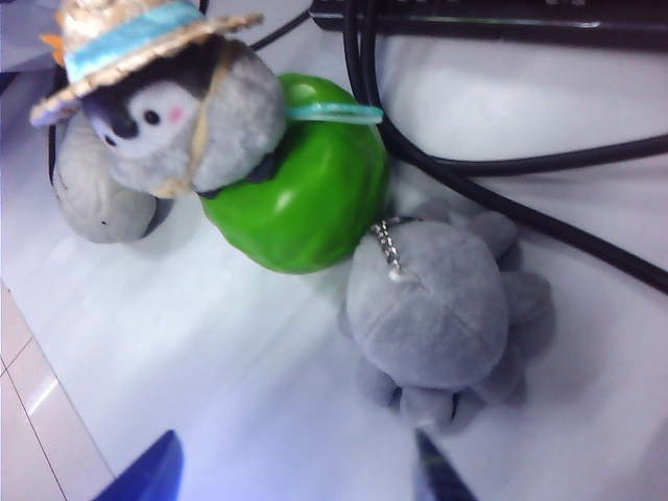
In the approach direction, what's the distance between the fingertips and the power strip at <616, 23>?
I'd say 14.7 centimeters.
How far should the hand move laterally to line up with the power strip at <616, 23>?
I'd say 11.5 centimeters to the right.
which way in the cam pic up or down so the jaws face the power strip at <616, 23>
It has to go up to point at the power strip at <616, 23>.
